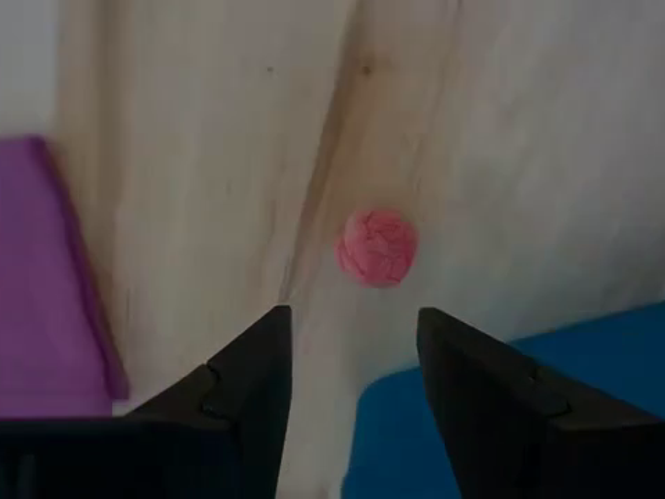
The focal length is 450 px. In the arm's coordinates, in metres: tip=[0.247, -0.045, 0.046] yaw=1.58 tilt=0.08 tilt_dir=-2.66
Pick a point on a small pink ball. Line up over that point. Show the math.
Small pink ball: pixel (377, 247)
Going straight down, the gripper lands at: (348, 264)
Error right in the image ~ 0.010 m
Error up in the image ~ 0.007 m
Image right, in the arm's axes = (cos(yaw), sin(yaw)) = (cos(1.58), sin(1.58)) = (-0.009, 1.000)
Image up, in the arm's axes = (-sin(yaw), cos(yaw)) = (-1.000, -0.009)
Move = error right * image right + error up * image up = 0.010 * (-0.009, 1.000) + 0.007 * (-1.000, -0.009) = (-0.007, 0.010) m
Goal = tip + move = (0.247, -0.045) + (-0.007, 0.010) = (0.240, -0.035) m
Length of the move = sqrt((-0.007)**2 + 0.010**2) = 0.012 m
Already lined up (within 0.02 m)? 0.012 < 0.02, so yes
